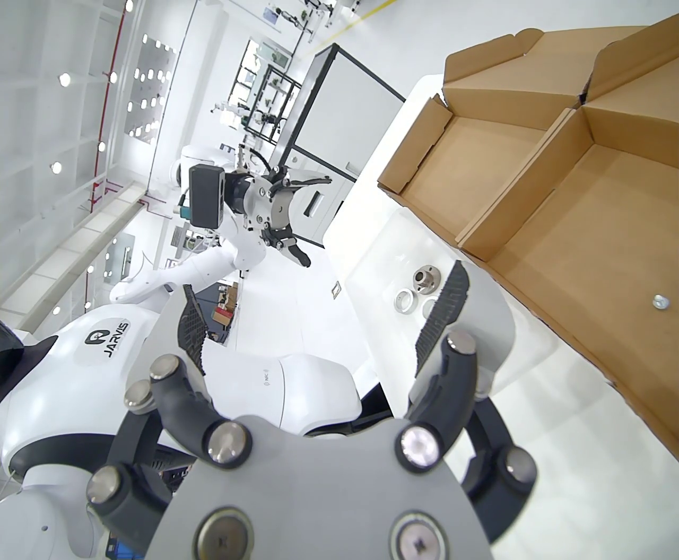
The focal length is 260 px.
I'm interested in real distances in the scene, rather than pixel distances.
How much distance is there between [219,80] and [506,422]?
22.493 ft

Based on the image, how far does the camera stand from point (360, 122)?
996 mm

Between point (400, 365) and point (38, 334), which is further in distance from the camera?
point (38, 334)

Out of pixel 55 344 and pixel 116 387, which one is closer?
pixel 116 387

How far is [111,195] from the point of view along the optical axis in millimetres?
5524

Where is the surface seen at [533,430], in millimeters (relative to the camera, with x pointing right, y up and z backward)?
(241, -181, -267)

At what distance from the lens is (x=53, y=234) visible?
453.4 cm

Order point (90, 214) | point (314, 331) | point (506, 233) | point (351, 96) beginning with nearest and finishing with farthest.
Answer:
1. point (506, 233)
2. point (351, 96)
3. point (314, 331)
4. point (90, 214)

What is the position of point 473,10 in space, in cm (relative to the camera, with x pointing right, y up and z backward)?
(106.9, 184.5, -159.5)

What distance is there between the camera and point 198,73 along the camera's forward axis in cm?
505.1

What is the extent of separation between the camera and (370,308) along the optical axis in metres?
0.601

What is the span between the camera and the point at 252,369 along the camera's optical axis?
0.531m

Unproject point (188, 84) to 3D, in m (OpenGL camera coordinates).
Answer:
(-2.804, 3.918, -5.118)

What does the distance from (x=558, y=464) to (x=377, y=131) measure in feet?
3.674

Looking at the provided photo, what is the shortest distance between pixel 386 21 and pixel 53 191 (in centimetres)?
591.6

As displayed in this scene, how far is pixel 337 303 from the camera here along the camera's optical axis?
2.114 m

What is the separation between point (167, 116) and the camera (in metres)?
5.333

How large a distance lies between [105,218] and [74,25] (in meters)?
3.258

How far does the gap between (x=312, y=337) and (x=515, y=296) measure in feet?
7.108

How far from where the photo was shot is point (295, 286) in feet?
10.196

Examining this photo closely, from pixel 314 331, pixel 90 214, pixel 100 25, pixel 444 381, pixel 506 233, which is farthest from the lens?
pixel 90 214

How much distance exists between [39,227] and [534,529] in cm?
655.4

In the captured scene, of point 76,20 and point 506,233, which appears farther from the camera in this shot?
point 76,20
